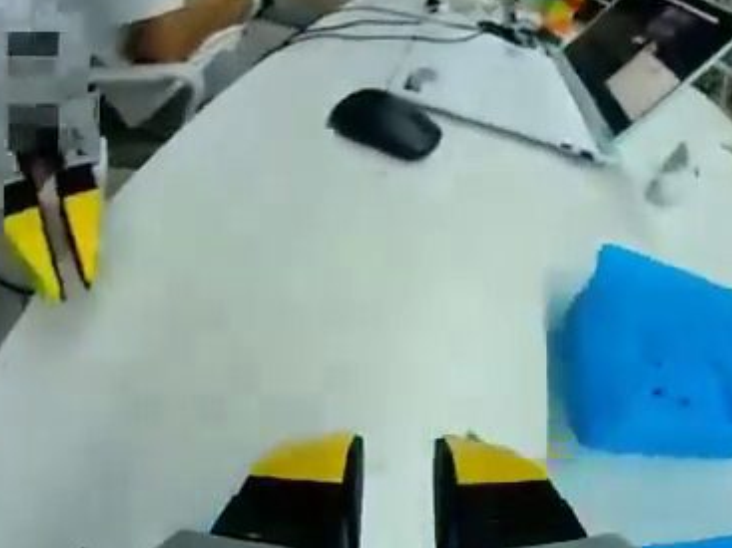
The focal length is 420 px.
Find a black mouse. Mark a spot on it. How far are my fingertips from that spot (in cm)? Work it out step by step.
Where the fingertips would meet: pixel (431, 411), depth ≈ 12.8 cm
Black mouse: pixel (371, 116), depth ≈ 34.5 cm
Forward = object depth − fingertip depth = 34.5 − 12.8 = 21.7 cm
Right of the fingertips ≈ -3.2 cm
Down from the fingertips ≈ -15.9 cm
Total distance = √(forward² + right² + down²) = √(21.7² + (-3.2)² + (-15.9)²) = 27.1 cm
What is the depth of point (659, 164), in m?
0.505
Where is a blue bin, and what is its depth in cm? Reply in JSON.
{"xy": [669, 355], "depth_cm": 25.0}
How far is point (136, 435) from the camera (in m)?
0.152
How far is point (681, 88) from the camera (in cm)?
33.8
